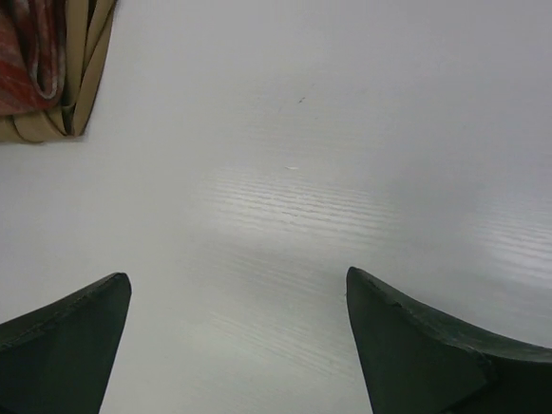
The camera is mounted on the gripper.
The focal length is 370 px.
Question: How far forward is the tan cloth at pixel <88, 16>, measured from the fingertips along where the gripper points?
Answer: ~320 mm

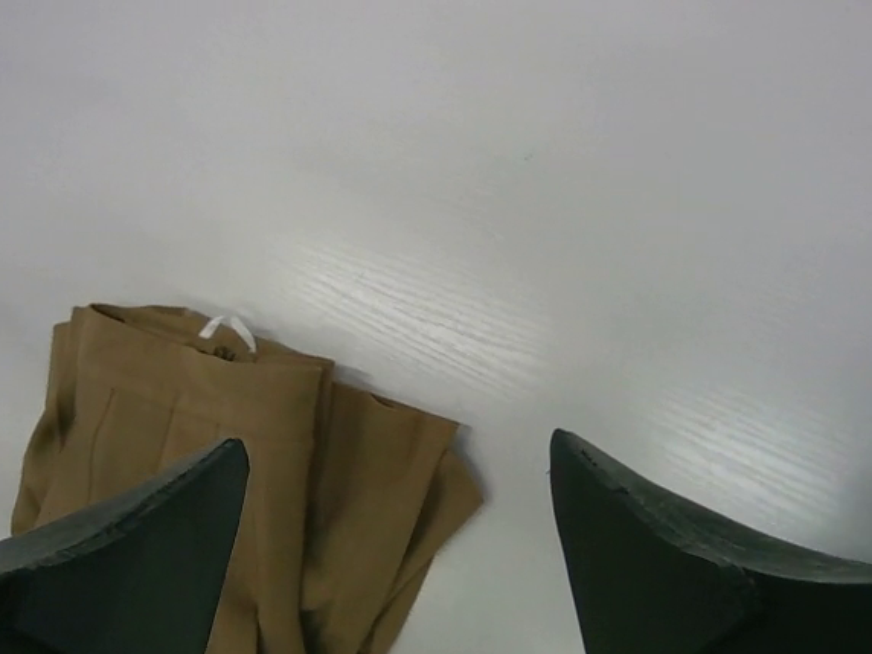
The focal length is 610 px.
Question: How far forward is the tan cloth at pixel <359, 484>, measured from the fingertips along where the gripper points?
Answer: ~96 mm

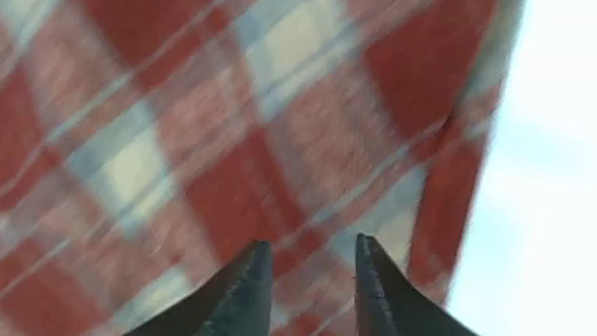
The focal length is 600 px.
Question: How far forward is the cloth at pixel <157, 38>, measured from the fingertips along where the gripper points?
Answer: ~110 mm

